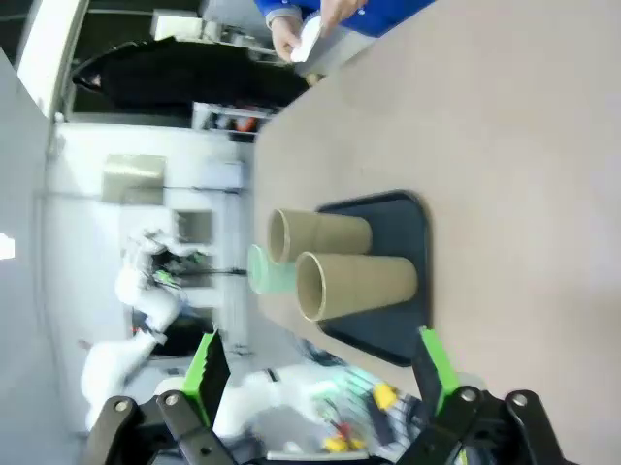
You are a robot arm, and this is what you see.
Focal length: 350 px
What is the direct line distance between the spot at pixel x=118, y=26 and the spot at pixel x=74, y=109 in m?
The distance of the spot at pixel x=118, y=26 from the spot at pixel x=74, y=109 is about 1.21 m.

What is the direct line distance between the spot at pixel x=79, y=388 and the spot at pixel x=257, y=322 in m?
The distance of the spot at pixel x=79, y=388 from the spot at pixel x=257, y=322 is about 2.39 m.

What is the direct line distance between the spot at pixel x=164, y=437 and the spot at pixel x=325, y=394 in m?
The distance of the spot at pixel x=164, y=437 from the spot at pixel x=325, y=394 is about 0.94 m.

